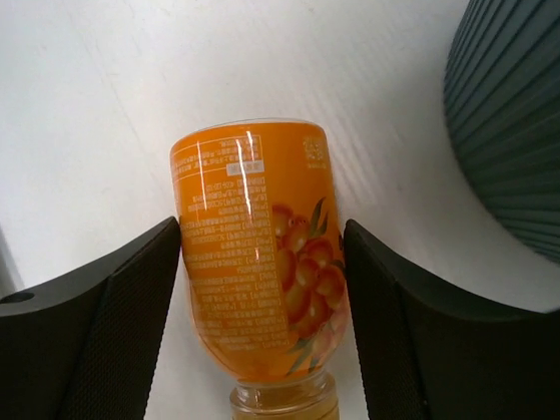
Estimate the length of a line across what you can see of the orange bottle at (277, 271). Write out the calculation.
Real size ≈ 5.2 cm
Edges: (190, 284), (343, 263)
Apparent size = √((343 - 190)² + (284 - 263)²) = 154 px
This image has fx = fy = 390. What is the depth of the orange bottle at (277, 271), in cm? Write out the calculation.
Distance from the camera = focal length · real size / apparent size = 390 · 5.2 / 154 = 13.2 cm
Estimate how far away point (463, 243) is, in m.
0.169
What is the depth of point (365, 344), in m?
0.113
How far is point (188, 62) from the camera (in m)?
0.201
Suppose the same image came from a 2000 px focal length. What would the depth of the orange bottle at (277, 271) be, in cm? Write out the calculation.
Distance from the camera = focal length · real size / apparent size = 2000 · 5.2 / 154 = 67.5 cm
